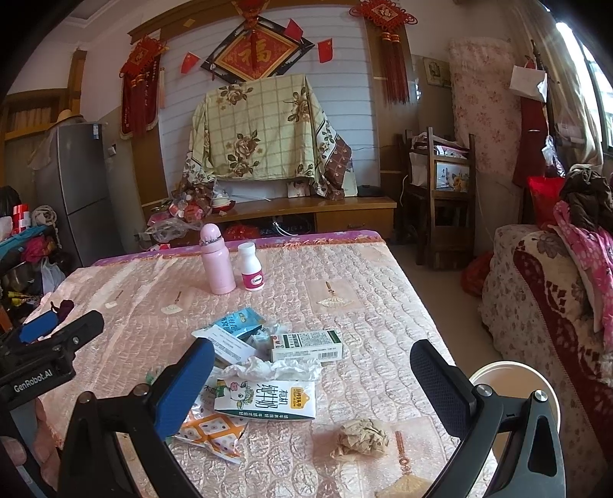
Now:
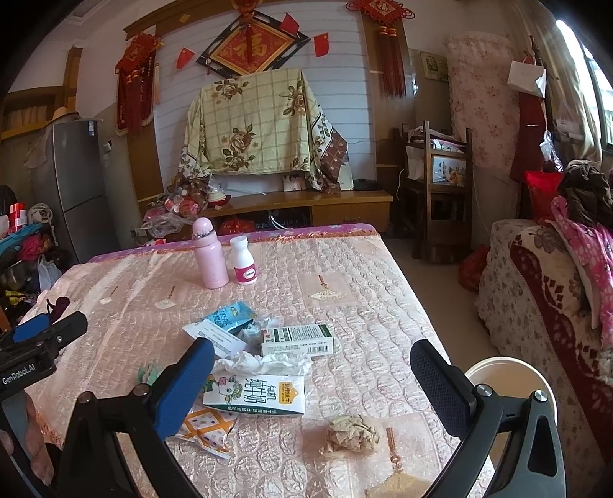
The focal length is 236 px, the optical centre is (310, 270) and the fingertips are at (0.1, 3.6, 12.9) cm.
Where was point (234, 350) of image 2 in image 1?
[244, 356]
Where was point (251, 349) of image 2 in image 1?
[261, 355]
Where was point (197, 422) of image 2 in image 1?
[208, 427]
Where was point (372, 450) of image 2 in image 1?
[382, 453]
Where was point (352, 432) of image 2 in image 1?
[363, 436]
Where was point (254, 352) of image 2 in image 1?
[264, 358]
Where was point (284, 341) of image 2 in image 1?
[293, 347]
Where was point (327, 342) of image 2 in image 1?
[336, 348]
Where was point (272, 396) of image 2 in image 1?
[283, 401]
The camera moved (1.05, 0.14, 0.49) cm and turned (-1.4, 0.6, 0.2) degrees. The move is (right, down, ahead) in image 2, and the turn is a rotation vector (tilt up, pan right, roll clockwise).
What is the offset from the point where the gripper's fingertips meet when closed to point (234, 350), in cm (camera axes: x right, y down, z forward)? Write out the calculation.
In image 1: (244, 356)
Lens distortion: small
Corrected for the turn = (244, 356) rotated by (1.4, -0.6, -0.2) degrees = (242, 350)
Parallax in x = 242 - 234 = 8 px, too small to triangulate
Depth ≈ 32.2 cm
Right of the camera ≈ -11.2 cm
Down from the camera ≈ 11.8 cm
Offset = (right, down, depth) - fingertips = (-11.2, 11.8, 32.2) - (0.1, 3.6, 12.9) = (-11.3, 8.2, 19.3) cm
If I closed now, would that point be between the fingertips? no
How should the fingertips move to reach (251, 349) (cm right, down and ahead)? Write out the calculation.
In image 1: (261, 355)
Lens distortion: small
Corrected for the turn = (261, 355) rotated by (1.4, -0.6, -0.2) degrees = (259, 349)
Parallax in x = 259 - 251 = 8 px, too small to triangulate
Depth ≈ 33.3 cm
Right of the camera ≈ -8.9 cm
Down from the camera ≈ 12.0 cm
Offset = (right, down, depth) - fingertips = (-8.9, 12.0, 33.3) - (0.1, 3.6, 12.9) = (-9.0, 8.4, 20.4) cm
If I closed now, would that point be between the fingertips? no
